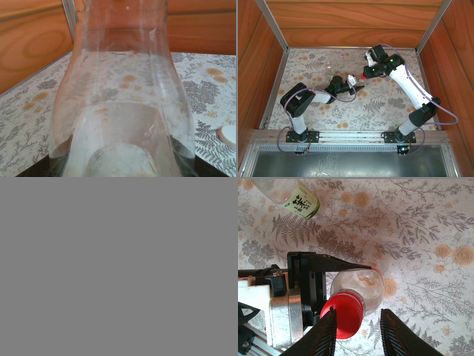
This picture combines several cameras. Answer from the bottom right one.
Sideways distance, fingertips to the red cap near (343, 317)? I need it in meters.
left by 0.011 m

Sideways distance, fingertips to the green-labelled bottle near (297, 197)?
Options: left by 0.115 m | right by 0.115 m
left by 0.115 m

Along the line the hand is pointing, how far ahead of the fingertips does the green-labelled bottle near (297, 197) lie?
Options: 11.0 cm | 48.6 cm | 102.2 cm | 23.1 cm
23.1 cm

